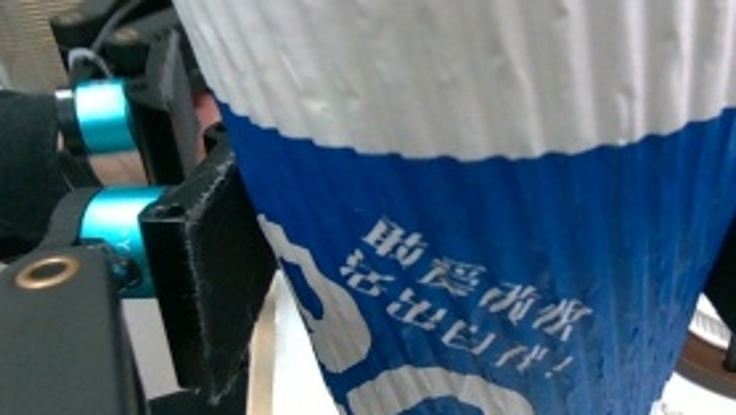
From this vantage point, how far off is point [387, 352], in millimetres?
77
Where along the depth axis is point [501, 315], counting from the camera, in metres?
0.068
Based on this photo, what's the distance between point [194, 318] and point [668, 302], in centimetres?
6.3
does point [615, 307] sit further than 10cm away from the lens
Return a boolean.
false
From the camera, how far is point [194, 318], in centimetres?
8.0
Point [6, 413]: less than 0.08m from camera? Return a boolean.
true
